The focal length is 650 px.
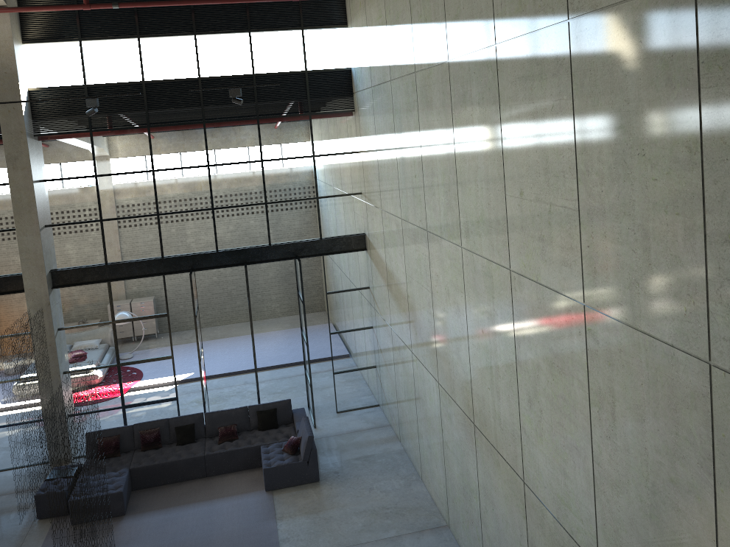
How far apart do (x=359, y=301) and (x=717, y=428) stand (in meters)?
10.4

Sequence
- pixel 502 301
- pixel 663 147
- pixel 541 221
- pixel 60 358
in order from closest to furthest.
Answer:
pixel 663 147, pixel 541 221, pixel 502 301, pixel 60 358

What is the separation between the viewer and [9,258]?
12552 millimetres

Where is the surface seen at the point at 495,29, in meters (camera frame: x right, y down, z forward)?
(1.29, -2.41, 6.13)

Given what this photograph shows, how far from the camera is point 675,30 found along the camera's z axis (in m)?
3.74

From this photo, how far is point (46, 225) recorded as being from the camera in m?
12.5

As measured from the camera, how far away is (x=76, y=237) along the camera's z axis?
12.7 m

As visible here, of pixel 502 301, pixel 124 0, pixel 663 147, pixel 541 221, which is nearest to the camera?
pixel 663 147

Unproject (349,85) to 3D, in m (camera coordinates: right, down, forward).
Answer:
(-0.33, -3.95, 13.20)

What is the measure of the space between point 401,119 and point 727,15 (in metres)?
6.81

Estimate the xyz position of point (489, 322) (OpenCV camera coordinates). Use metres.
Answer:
(1.41, 0.54, 7.50)

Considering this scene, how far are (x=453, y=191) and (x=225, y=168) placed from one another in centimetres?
647

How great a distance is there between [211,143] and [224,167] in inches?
21.5

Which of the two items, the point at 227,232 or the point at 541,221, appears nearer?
the point at 541,221

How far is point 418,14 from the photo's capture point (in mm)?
8350

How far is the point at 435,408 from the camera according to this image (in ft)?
33.6

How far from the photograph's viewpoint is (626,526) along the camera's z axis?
5312mm

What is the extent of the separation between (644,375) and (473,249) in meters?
3.19

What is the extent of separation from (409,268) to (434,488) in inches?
139

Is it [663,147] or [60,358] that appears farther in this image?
[60,358]

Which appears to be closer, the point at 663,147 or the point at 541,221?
the point at 663,147

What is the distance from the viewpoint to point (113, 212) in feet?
41.9

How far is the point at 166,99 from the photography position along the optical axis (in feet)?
41.0
